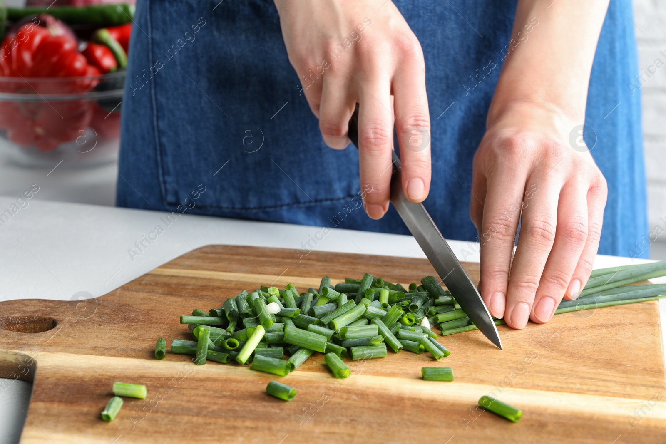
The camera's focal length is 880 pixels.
<question>Set the gripper width for the green onion piece at <305, 339>: how wide is it in centimetres?</question>
<answer>1.1 centimetres.</answer>
<question>What distance is there between the green onion piece at <305, 339> and the knife handle at <356, 140> in centimetres?</question>
<answer>18.0 centimetres.</answer>
<question>longest dimension the green onion piece at <305, 339>
In centimetres, please.</question>
<answer>2.9 centimetres.</answer>
<question>Depth-wise, which is further back, the green onion piece at <305, 339> or the knife handle?</question>
<answer>The knife handle.</answer>
